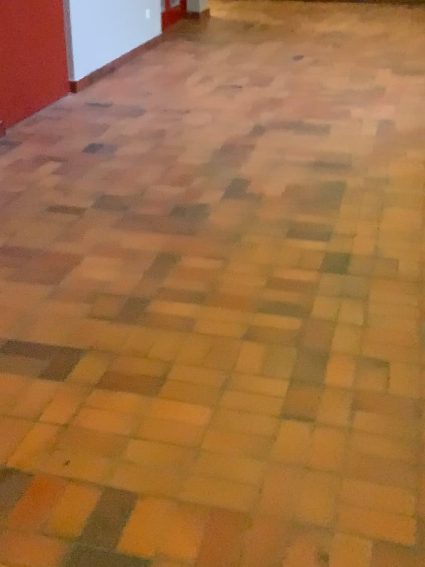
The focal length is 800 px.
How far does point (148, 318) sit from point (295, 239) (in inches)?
36.9

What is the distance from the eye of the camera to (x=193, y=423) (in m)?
2.45

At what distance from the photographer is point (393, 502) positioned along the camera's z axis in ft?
7.05

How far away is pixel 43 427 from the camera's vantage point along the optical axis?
2416mm

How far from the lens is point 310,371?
269 cm

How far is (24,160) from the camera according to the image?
457 centimetres

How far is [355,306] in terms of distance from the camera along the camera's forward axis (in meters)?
3.07

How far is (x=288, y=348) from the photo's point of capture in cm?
282

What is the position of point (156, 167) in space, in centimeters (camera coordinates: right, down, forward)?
(-32, -65, 447)

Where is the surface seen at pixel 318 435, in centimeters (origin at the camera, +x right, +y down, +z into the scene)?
(31, 44, 240)

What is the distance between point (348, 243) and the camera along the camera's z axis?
3.59 m

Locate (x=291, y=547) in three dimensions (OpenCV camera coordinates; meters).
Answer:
(0.19, 0.64, 2.01)

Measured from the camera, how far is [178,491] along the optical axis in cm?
219

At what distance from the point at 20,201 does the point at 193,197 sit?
0.88 metres
